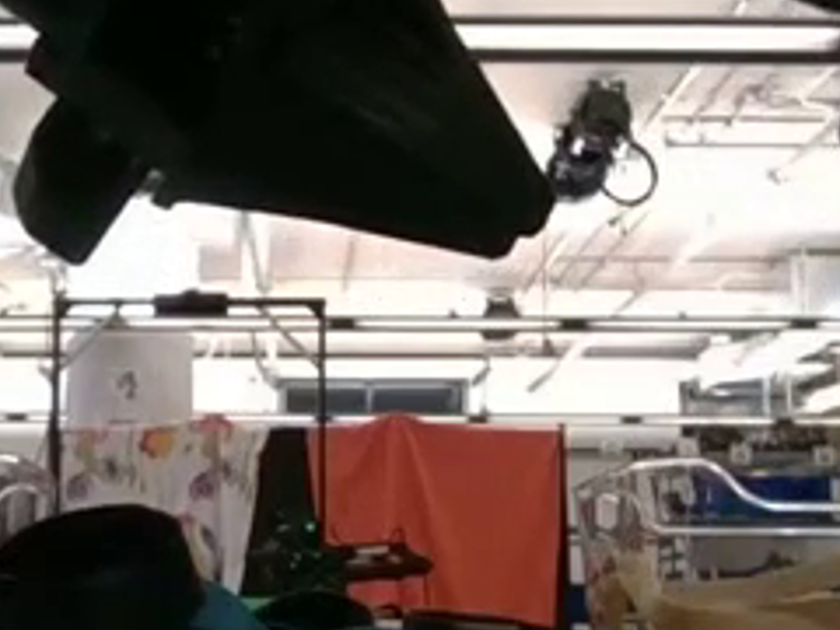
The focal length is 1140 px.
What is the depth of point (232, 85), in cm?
20.8
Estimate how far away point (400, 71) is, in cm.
22.0
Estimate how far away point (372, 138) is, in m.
0.217
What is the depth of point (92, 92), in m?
0.276
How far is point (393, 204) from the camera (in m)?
0.245
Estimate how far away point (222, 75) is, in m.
0.246
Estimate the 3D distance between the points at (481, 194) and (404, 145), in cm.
2.3
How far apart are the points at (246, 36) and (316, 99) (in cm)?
5.2
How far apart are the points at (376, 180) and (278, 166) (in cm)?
2.2
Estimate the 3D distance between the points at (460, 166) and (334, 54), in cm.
3.6
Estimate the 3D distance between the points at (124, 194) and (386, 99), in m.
0.112
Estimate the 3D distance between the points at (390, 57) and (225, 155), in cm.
3.9
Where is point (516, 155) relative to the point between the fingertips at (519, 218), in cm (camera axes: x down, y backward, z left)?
-1.0, 1.3, 0.4
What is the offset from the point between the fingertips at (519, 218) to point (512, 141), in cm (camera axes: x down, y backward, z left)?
-1.3, 1.4, 0.4
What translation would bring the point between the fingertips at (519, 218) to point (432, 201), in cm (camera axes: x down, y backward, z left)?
-0.4, 0.1, 1.9
